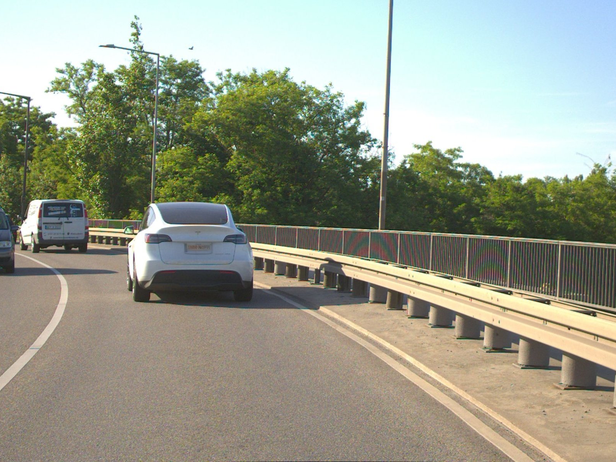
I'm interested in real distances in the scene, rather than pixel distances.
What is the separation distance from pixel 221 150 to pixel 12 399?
182ft

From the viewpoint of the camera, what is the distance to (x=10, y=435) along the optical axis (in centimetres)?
882

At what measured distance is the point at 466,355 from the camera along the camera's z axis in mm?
12842

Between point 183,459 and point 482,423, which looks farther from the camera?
point 482,423

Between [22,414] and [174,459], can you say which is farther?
[22,414]

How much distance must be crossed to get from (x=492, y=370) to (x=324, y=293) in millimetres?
10429

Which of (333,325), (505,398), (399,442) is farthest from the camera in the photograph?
(333,325)

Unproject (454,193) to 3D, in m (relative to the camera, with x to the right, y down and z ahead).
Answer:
(7.50, -1.89, 67.35)

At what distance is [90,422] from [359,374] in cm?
331

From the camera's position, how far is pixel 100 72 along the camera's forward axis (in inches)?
2770

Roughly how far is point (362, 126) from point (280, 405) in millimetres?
51973

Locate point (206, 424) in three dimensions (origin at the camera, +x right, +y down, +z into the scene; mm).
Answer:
(-712, 1350, 9282)

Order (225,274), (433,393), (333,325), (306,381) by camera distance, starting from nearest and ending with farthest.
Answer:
(433,393) → (306,381) → (333,325) → (225,274)

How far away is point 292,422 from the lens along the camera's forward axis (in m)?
9.34

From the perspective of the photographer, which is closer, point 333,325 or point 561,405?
point 561,405

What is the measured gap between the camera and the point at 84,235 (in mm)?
45648

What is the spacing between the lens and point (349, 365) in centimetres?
1271

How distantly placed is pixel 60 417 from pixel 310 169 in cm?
5905

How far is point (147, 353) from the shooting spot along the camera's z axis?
13683mm

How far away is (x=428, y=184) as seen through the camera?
6762 cm

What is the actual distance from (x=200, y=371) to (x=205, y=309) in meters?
7.22

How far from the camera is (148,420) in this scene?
9.48 m

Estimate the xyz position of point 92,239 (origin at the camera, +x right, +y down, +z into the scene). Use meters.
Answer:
(-7.46, 0.30, 45.80)
